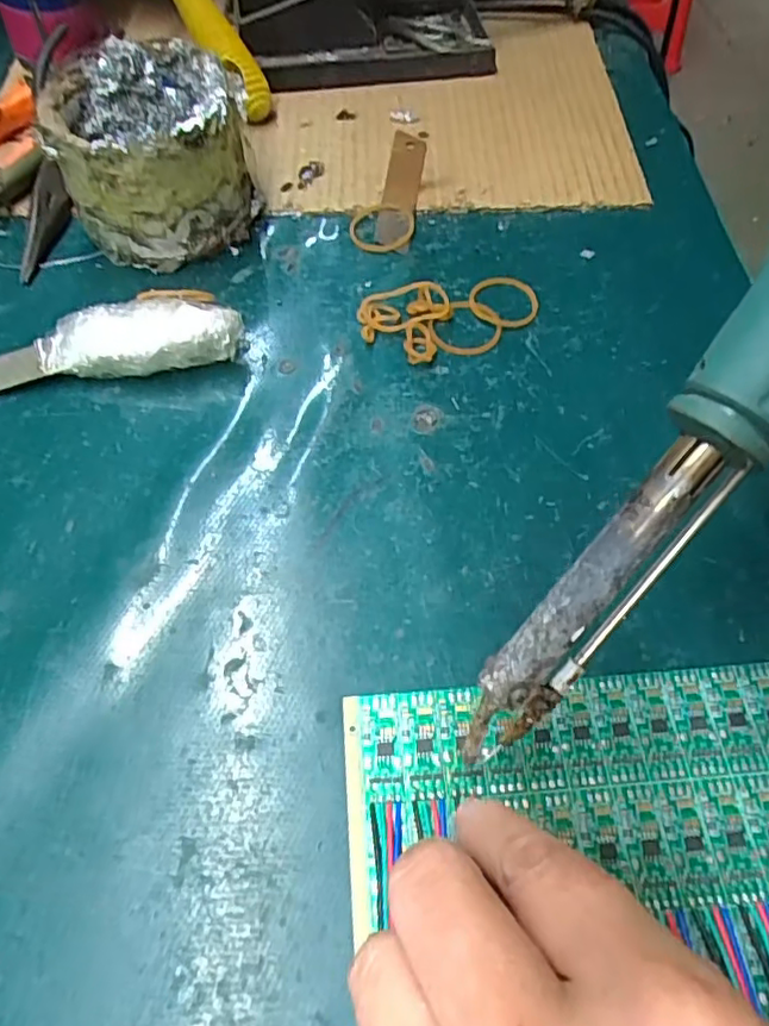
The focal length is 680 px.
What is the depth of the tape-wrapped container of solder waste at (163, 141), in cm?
30.9
